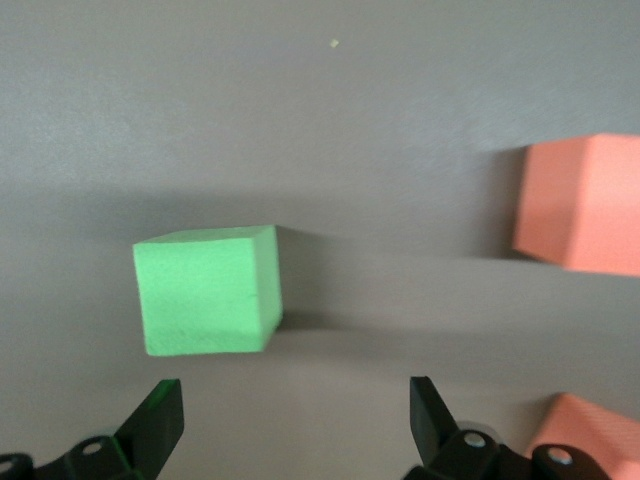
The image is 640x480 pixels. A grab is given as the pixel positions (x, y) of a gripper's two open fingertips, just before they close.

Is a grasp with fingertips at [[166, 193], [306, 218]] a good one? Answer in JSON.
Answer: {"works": false, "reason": "slips"}

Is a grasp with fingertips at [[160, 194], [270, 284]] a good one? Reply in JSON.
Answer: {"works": false, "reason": "finger_hits_object"}

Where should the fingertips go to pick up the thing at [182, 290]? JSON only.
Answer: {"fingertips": [[194, 206], [232, 355]]}

